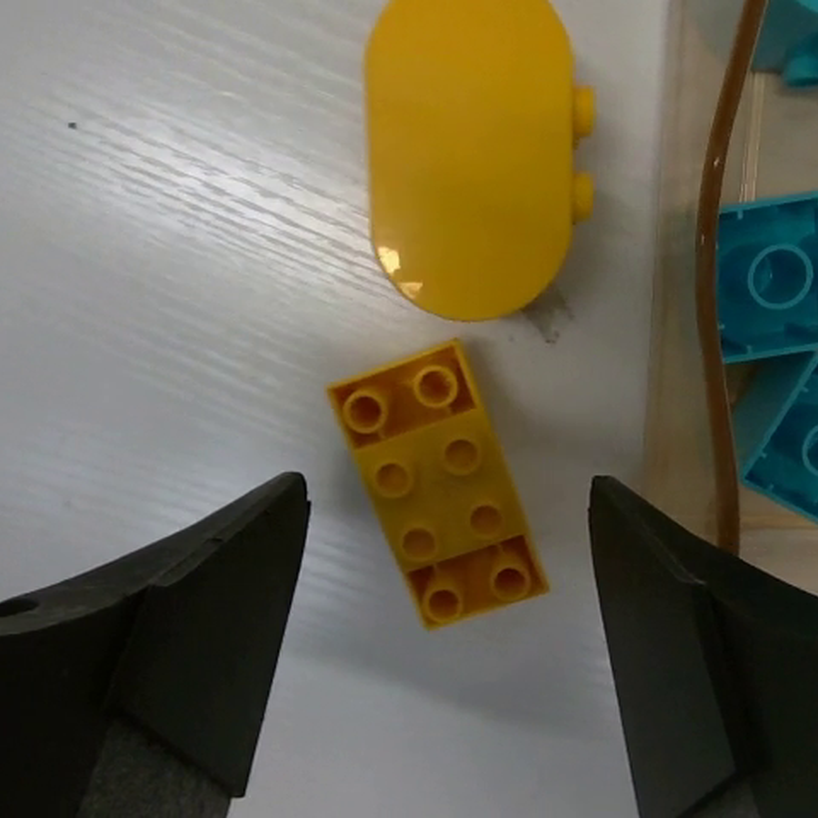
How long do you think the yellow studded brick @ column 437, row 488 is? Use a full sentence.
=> The overall length of the yellow studded brick @ column 437, row 488 works out to 6.1 cm.
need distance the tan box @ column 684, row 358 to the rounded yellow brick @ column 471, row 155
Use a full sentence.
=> The rounded yellow brick @ column 471, row 155 lies at a distance from the tan box of about 7.3 cm.
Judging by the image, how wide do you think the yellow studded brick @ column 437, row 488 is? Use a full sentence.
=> Edge to edge, the yellow studded brick @ column 437, row 488 spans 3.1 cm.
